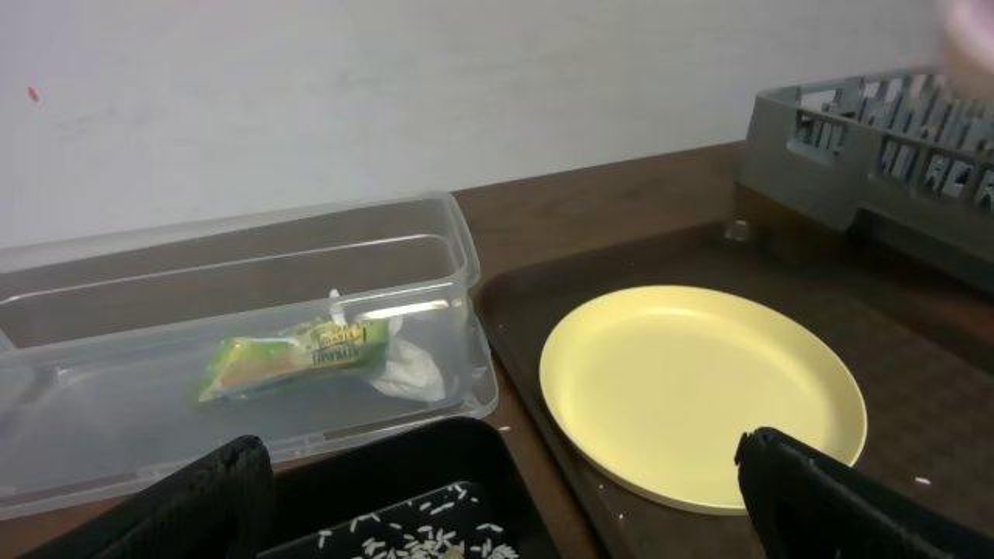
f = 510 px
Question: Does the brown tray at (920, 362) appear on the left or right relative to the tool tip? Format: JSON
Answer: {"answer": "right"}

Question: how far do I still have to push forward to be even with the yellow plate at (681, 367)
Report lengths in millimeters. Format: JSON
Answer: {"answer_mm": 207}

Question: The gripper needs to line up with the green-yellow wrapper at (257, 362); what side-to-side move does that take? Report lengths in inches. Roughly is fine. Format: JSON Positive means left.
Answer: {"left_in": 6}

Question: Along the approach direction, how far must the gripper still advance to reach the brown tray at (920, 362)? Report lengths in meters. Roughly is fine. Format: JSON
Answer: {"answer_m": 0.20}

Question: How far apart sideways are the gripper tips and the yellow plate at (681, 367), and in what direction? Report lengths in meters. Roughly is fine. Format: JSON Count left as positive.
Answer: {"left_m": -0.12}

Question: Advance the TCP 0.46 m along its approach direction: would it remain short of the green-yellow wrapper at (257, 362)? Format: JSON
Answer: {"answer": false}

